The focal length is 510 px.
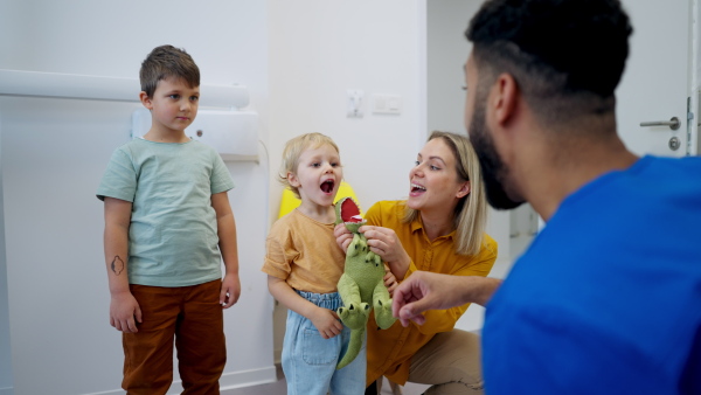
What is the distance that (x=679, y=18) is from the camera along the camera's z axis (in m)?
2.29

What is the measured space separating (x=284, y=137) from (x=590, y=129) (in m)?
1.87

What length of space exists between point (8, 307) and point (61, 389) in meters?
0.36

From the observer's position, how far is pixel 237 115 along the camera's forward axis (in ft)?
6.75

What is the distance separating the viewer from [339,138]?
2553 mm

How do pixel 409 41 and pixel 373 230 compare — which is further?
pixel 409 41

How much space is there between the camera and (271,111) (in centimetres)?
241

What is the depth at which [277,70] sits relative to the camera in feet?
7.92

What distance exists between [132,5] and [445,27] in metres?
3.22

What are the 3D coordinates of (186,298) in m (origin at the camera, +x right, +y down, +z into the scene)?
(-0.50, 0.31, 1.56)

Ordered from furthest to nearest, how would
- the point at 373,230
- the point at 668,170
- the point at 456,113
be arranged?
the point at 456,113 → the point at 373,230 → the point at 668,170

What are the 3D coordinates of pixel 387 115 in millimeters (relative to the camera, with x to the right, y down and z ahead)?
(190, -424, 2635)

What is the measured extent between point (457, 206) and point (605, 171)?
92 centimetres

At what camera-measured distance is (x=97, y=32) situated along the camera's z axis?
1.93 m

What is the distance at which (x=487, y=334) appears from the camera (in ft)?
1.92

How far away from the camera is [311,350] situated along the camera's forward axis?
135 cm

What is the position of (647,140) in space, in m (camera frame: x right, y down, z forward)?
(1.41, -0.27, 2.43)

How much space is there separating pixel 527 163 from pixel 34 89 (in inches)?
66.5

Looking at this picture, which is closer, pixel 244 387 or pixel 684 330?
pixel 684 330

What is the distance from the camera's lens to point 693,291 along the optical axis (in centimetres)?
51

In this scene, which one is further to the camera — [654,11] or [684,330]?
[654,11]

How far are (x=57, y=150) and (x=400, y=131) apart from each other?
1.56 m

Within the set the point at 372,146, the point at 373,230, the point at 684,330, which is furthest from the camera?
the point at 372,146
